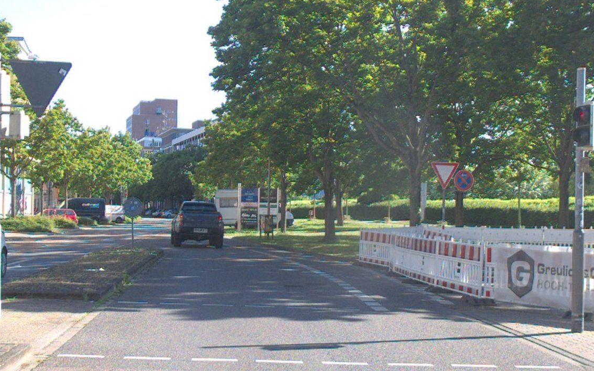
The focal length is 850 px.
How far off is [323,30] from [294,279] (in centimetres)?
1472

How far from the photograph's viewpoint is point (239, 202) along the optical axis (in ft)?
189

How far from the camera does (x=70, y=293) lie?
1370 centimetres

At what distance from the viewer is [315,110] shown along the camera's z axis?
37176 millimetres

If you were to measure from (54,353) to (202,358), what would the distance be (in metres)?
1.53

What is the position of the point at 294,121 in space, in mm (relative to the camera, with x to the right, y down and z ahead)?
(-117, -2546, 35518)

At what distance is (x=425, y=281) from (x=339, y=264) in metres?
5.84

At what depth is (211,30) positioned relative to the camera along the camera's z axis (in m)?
38.8

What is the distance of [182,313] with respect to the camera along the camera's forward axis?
40.7 feet

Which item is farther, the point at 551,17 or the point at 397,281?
the point at 551,17

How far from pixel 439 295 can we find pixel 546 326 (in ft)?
13.8

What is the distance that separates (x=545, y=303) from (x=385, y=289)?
10.6 feet

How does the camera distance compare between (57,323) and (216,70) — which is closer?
(57,323)

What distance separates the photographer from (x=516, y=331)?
1148 cm

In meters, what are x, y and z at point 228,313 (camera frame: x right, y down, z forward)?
(-1.02, 1.83, 12.70)

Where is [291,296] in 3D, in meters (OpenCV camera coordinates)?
(-0.09, 1.92, 15.45)

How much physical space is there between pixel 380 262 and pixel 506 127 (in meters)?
23.3

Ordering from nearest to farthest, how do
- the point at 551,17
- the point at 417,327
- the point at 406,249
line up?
the point at 417,327 < the point at 406,249 < the point at 551,17

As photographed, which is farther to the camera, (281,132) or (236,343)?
(281,132)

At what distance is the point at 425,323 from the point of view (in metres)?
12.0

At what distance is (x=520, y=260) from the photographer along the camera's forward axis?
49.1 ft

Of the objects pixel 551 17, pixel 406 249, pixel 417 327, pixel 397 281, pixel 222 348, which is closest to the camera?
pixel 222 348

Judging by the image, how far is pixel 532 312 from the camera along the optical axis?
13.7 m
